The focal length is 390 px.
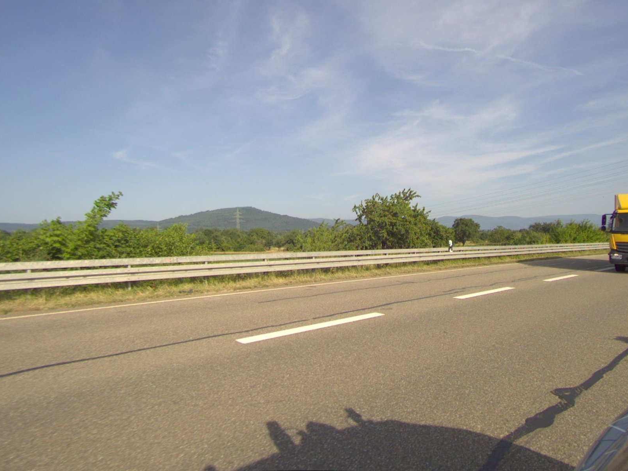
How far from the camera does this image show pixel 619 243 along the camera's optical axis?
16373 millimetres

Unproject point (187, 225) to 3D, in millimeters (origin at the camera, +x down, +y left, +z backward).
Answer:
(-446, 6158, -18776)

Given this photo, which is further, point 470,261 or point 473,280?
point 470,261

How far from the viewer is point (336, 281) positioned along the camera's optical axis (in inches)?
472

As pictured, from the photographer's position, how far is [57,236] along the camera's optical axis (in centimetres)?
1111

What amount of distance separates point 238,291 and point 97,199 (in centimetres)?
599

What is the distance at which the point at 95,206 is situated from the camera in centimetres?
1210

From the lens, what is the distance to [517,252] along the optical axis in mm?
23603

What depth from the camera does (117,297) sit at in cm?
859

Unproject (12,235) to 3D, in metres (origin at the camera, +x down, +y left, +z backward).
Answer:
(0.00, 10.11, -12.91)

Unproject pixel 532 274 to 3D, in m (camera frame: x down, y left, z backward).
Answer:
(1.37, -8.11, -14.60)

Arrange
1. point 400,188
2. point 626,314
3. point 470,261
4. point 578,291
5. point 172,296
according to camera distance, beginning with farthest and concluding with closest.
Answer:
point 400,188, point 470,261, point 578,291, point 172,296, point 626,314

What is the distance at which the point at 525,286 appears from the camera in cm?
1108

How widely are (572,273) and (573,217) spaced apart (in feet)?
107

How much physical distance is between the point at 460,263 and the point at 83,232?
1583 cm

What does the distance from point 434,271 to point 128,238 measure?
480 inches

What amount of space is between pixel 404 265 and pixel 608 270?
333 inches

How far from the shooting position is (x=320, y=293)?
9.59 m

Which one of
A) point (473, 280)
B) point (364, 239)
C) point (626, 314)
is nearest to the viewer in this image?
point (626, 314)

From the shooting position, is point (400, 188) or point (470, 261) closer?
point (470, 261)

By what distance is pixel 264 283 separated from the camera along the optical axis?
36.4 ft

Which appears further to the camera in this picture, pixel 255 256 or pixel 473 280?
pixel 473 280

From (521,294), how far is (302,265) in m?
6.20
